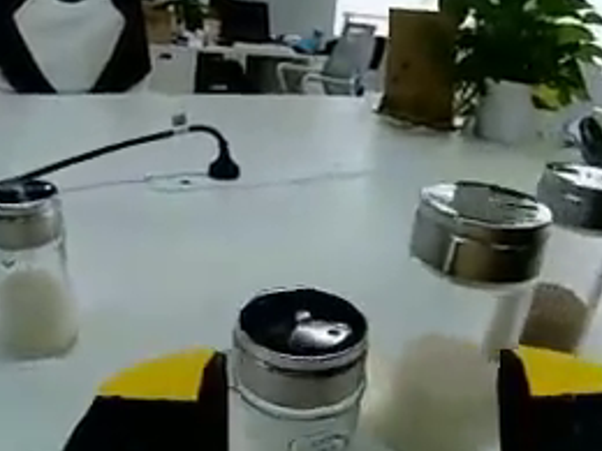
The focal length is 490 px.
- Give me the depth of the spot at 350,65. Use cm.
- From the lens, the spot at 350,65 is about 277.1 cm away.
- Give me the depth of the spot at 237,31. Use cm.
- From the lens, the spot at 237,31 is about 312.9 cm away.
- Give me the depth of the spot at 191,368. Use cm.
- From the lens, the spot at 191,368 is about 10.6 cm away.
- Give me the depth of the spot at 441,237. Use cm.
- From the lens, the spot at 441,237 is about 16.7 cm away.
- Give me the depth of the spot at 355,52. Use cm.
- From the lens, the spot at 355,52 is about 275.0 cm away.
- Give me the depth of the spot at 591,290. Use cm.
- From the lens, the spot at 591,290 is about 22.7 cm away.
- I want to know how far the spot at 406,218 is from the camera. Use cm.
- The spot at 406,218 appears at a camera distance of 49.0 cm.
- How far apart are the spot at 350,65 and the spot at 237,31 in real space, point to point, in cm?
- The distance from the spot at 350,65 to the spot at 237,31 is 90.9 cm.
